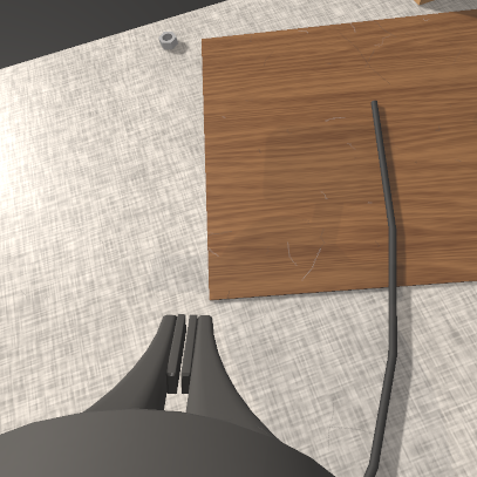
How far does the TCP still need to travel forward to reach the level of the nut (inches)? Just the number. 10.2
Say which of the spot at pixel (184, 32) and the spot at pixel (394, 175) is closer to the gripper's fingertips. spot at pixel (394, 175)
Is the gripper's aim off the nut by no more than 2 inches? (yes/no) No.
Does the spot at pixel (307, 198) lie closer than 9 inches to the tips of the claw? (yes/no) Yes.
